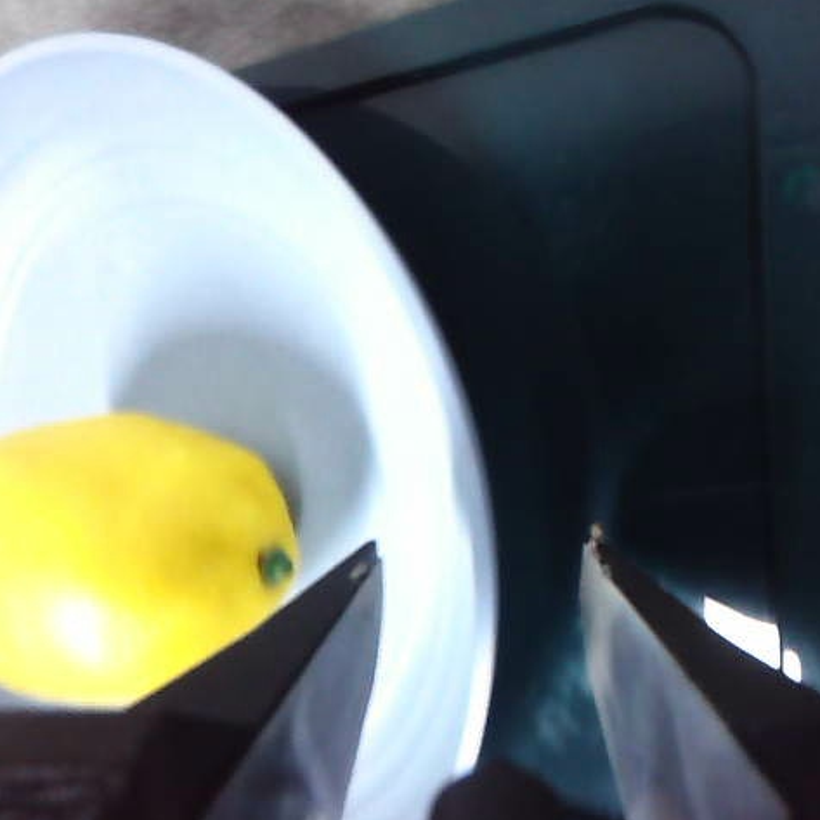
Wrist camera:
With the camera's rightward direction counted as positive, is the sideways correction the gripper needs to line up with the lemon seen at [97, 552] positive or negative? negative
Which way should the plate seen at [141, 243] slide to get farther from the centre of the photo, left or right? left
